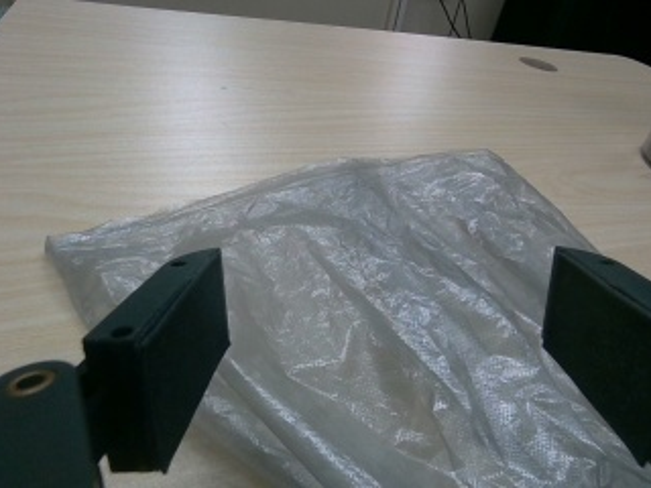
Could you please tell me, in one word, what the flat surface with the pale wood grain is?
Table
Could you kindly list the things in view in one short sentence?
I can see a wrinkled translucent plastic bag or sheet, a wood-grain table, two dark gripper fingers and some thin cables.
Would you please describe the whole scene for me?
A crinkled, translucent plastic sheet or bag lies on a light wood-grain tabletop. Two dark gripper fingers reach in from the left and right sides. Some thin dark cables can be seen in the background beyond the table.
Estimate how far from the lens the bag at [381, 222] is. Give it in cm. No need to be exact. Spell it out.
Twenty-two centimetres.
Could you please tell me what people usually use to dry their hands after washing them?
A towel
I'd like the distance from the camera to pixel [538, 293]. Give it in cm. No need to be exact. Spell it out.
Nineteen centimetres.
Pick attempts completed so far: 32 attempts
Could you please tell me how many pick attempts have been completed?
32 attempts
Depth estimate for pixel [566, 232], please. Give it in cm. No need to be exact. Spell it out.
Twenty-four centimetres.
